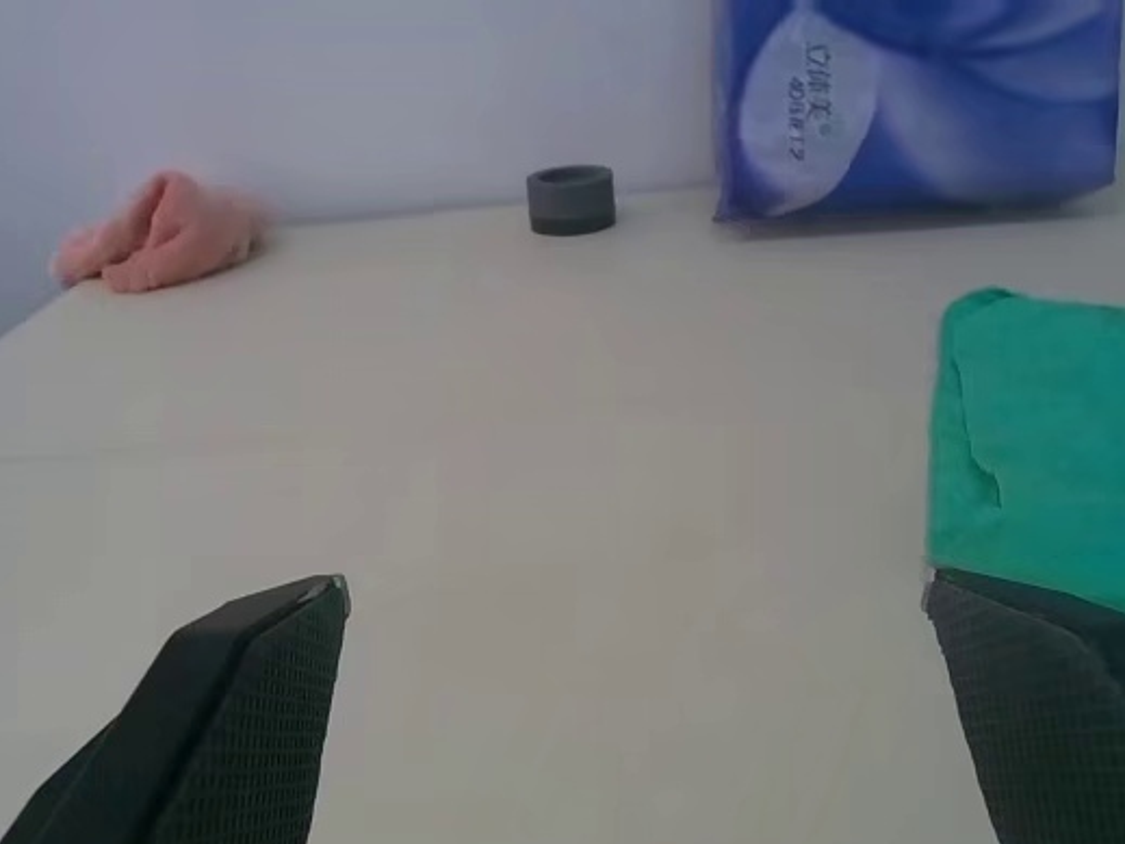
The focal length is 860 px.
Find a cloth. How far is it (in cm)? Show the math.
Pixel: (178, 228)
Edges: (53, 267), (251, 201)
Size in pixels = √((251 − 53)² + (267 − 201)²) = 209 px
Actual size ≈ 15.4 cm
Distance = focal length × actual size ÷ size in pixels = 860 × 15.4 ÷ 209 = 63.4 cm
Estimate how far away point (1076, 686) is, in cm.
7.4
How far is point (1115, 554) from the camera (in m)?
0.232
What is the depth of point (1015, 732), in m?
0.084
